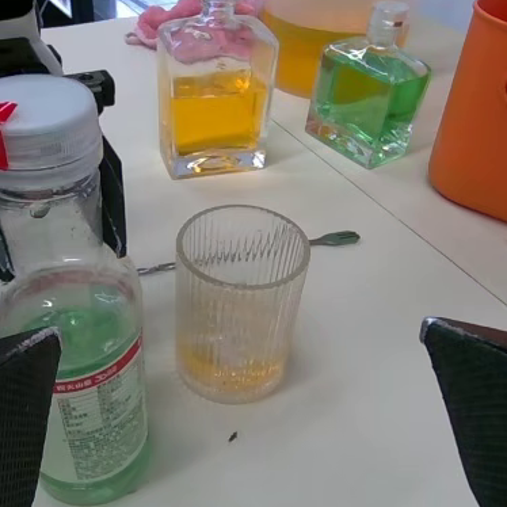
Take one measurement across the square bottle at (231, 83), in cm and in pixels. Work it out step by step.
True size ≈ 9.9 cm
Edges: (157, 83), (274, 83)
Size in pixels = 274 - 157 = 117 px
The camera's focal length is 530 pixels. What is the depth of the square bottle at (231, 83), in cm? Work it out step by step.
Depth = focal length · true size / size in pixels = 530 · 9.9 / 117 = 44.8 cm
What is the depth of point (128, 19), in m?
0.762
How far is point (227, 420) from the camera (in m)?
0.307
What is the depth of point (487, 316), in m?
0.370
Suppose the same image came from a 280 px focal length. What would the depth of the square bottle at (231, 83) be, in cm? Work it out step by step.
Depth = focal length · true size / size in pixels = 280 · 9.9 / 117 = 23.7 cm
